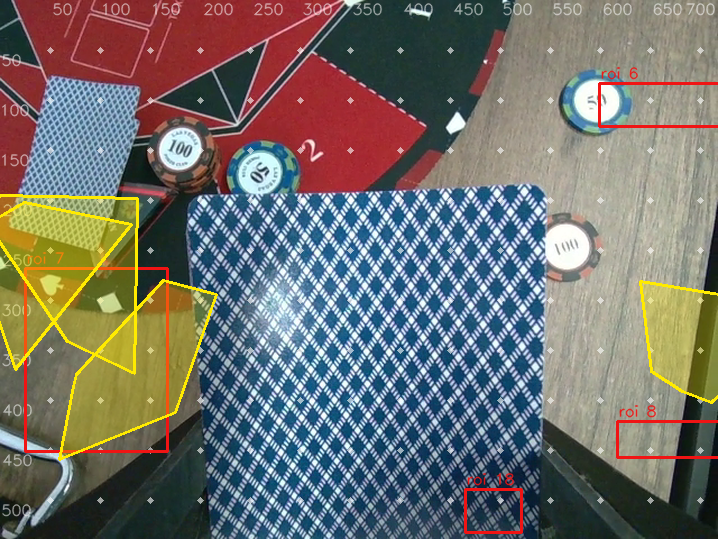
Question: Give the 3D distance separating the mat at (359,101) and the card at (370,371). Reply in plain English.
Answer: The card at (370,371) lies at a distance from the mat at (359,101) of about 232 mm.

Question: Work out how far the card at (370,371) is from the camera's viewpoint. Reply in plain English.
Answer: The camera's distance to the card at (370,371) comes out to 74 mm.

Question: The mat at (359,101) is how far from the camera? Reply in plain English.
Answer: The camera is separated from the mat at (359,101) by 271 mm.

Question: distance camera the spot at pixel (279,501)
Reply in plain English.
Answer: The estimated depth of the spot at pixel (279,501) from the camera is 78 mm.

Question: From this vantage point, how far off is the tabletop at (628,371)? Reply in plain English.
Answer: The tabletop at (628,371) has a depth from the camera of 246 mm.

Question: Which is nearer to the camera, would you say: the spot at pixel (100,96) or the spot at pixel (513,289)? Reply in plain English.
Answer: Of the two, the spot at pixel (100,96) and the spot at pixel (513,289), the one nearest the camera is the spot at pixel (513,289).

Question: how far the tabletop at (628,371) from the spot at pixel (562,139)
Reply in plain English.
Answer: Straight-line distance, the tabletop at (628,371) to the spot at pixel (562,139): 139 mm.

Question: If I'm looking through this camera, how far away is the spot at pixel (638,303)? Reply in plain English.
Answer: The spot at pixel (638,303) sits 249 mm from the camera.

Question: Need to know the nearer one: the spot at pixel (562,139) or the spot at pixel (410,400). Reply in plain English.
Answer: From the camera's viewpoint, the closer of the spot at pixel (562,139) and the spot at pixel (410,400) is the spot at pixel (410,400).

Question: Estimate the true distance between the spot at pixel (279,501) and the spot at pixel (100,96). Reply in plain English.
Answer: The distance of the spot at pixel (279,501) from the spot at pixel (100,96) is about 287 mm.

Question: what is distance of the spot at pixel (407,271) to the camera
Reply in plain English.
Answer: From where the picture was taken, the spot at pixel (407,271) is about 73 mm away.

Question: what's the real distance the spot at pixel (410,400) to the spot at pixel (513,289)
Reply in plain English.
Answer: The Euclidean distance from the spot at pixel (410,400) to the spot at pixel (513,289) measures 25 mm.

